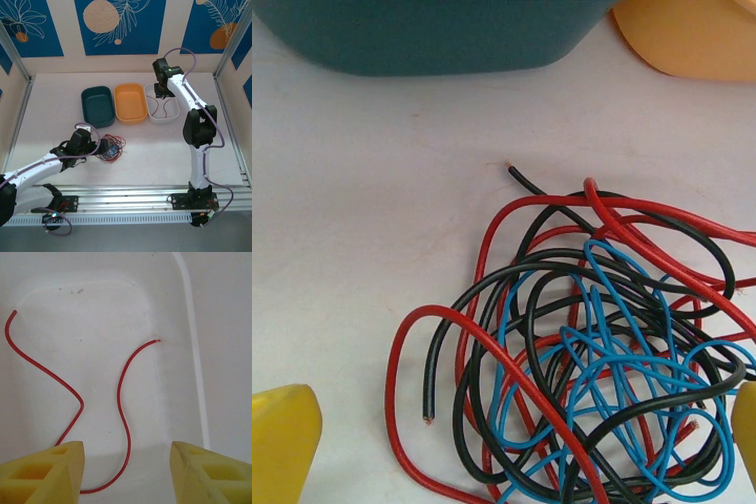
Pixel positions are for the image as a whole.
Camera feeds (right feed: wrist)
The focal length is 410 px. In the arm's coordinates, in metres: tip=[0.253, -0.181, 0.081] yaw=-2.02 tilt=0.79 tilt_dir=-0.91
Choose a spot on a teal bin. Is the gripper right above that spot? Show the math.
Teal bin: pixel (423, 32)
Spot straight below the gripper: (469, 390)
Gap right in the image ≈ -0.023 m
Gap up in the image ≈ 0.112 m
Image right, in the arm's axes = (cos(yaw), sin(yaw)) = (cos(-2.02), sin(-2.02)) = (-0.434, -0.901)
Image up, in the arm's axes = (-sin(yaw), cos(yaw)) = (0.901, -0.434)
Move = gap right × image right + gap up × image up = -0.023 × (-0.434, -0.901) + 0.112 × (0.901, -0.434) = (0.111, -0.028) m
Goal = tip + move = (0.253, -0.181) + (0.111, -0.028) = (0.364, -0.209) m
Length of the move = √(0.111² + (-0.028)²) = 0.114 m
Lined up (within 0.02 m)? 0.114 ≥ 0.02, so no
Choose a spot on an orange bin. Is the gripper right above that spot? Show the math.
Orange bin: pixel (728, 42)
Spot straight below the gripper: (469, 390)
Gap right in the image ≈ 0.114 m
Gap up in the image ≈ 0.149 m
Image right, in the arm's axes = (cos(yaw), sin(yaw)) = (cos(-2.02), sin(-2.02)) = (-0.434, -0.901)
Image up, in the arm's axes = (-sin(yaw), cos(yaw)) = (0.901, -0.434)
Move = gap right × image right + gap up × image up = 0.114 × (-0.434, -0.901) + 0.149 × (0.901, -0.434) = (0.085, -0.167) m
Goal = tip + move = (0.253, -0.181) + (0.085, -0.167) = (0.338, -0.348) m
Length of the move = √(0.085² + (-0.167)²) = 0.187 m
Lined up (within 0.02 m)? 0.187 ≥ 0.02, so no
